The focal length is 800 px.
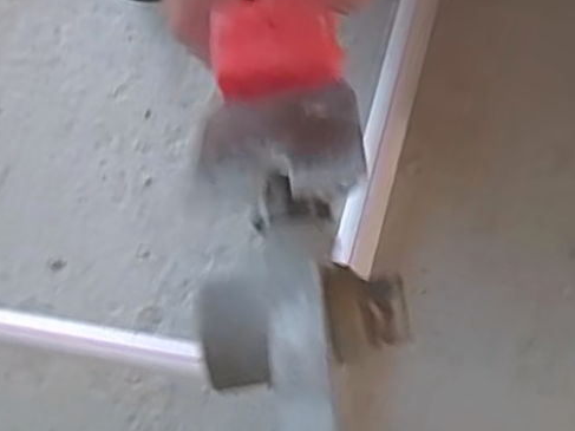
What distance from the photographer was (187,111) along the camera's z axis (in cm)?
54.6

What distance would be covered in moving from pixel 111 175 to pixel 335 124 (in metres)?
0.294

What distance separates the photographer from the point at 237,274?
1.680 ft

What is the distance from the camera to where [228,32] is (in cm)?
32.5

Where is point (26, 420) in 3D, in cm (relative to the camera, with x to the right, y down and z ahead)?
(-16.0, 12.5, 49.3)

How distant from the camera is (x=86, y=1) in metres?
0.562

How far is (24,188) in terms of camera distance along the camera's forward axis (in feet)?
1.741

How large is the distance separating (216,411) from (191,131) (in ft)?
0.607

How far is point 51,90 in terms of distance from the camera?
54.6 cm

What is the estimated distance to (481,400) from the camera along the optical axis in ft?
1.596

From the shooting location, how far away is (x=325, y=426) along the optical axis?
0.242 m

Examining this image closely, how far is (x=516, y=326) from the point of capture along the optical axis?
0.499m

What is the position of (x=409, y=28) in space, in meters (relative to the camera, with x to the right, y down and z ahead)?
(0.082, -0.126, 0.532)

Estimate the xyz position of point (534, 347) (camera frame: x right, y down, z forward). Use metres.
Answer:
(0.153, 0.081, 0.494)
